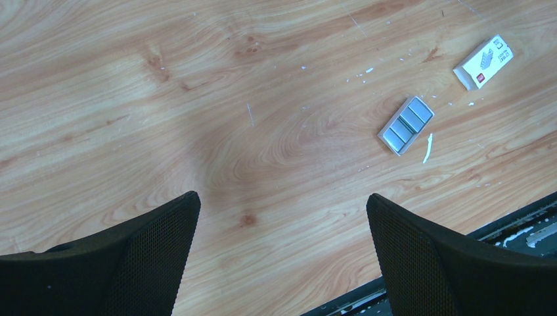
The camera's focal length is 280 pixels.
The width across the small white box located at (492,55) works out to 3 cm.
